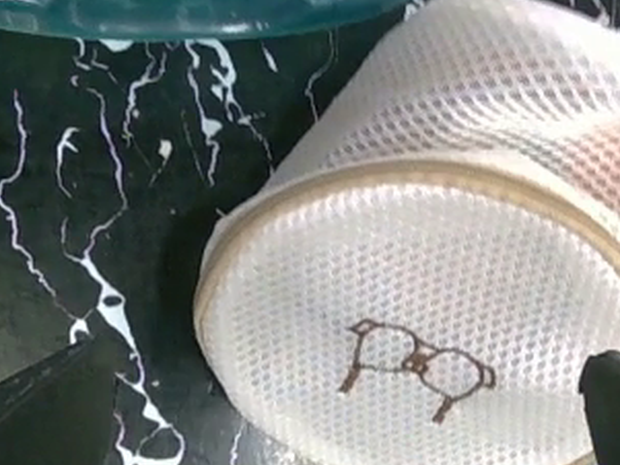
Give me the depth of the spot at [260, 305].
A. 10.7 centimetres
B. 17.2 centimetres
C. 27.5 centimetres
C
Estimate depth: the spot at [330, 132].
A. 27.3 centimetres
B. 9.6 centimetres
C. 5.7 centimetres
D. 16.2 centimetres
A
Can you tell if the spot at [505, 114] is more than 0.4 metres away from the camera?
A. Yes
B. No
B
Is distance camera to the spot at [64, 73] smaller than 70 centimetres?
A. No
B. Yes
B
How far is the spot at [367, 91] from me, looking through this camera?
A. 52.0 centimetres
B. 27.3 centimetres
B
